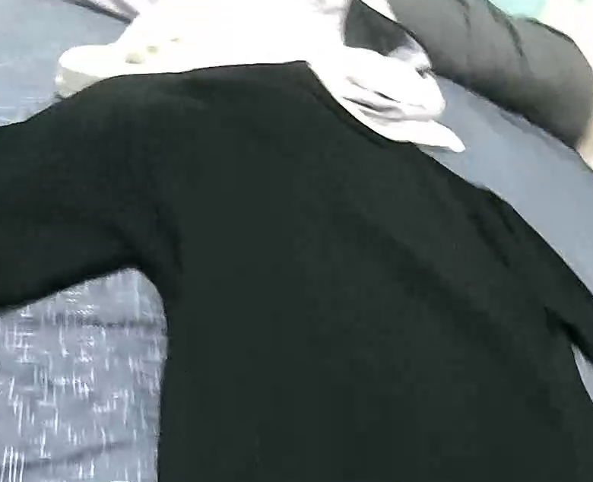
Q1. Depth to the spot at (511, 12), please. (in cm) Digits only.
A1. 117.6

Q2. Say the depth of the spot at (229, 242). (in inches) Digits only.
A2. 11.3

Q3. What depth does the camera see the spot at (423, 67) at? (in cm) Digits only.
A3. 68.3

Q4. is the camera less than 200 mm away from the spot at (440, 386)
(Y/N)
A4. N

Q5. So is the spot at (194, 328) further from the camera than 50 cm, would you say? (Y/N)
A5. N

